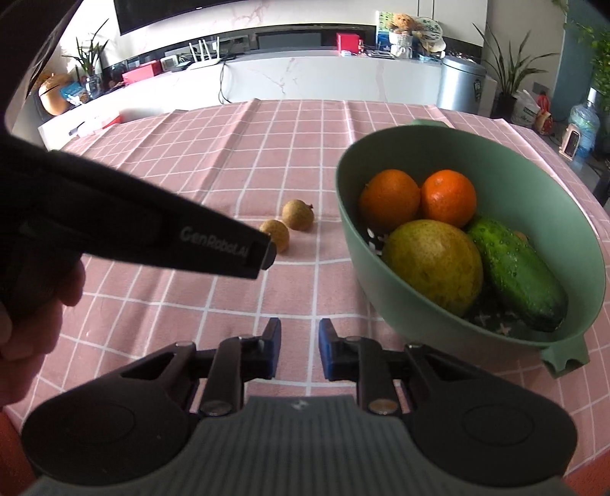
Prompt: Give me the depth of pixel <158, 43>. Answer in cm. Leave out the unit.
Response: 132.2

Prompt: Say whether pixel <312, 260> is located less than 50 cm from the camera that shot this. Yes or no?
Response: yes

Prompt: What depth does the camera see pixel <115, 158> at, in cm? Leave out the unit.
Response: 38.1

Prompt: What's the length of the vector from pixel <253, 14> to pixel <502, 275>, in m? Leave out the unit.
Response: 1.881

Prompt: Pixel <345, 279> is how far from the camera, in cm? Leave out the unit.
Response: 20.3

